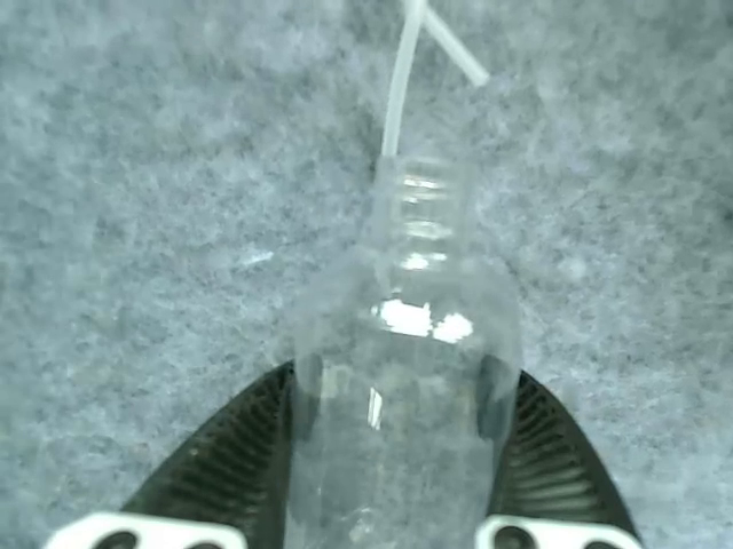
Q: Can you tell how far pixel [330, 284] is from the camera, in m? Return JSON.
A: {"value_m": 0.113}
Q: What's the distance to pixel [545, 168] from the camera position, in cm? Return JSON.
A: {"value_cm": 11.2}
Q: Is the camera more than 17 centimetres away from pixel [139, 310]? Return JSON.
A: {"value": false}
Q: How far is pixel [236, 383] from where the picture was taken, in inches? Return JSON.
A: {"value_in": 4.7}
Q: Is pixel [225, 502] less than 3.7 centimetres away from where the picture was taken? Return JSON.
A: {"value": false}
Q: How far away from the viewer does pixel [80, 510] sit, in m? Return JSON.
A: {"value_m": 0.126}
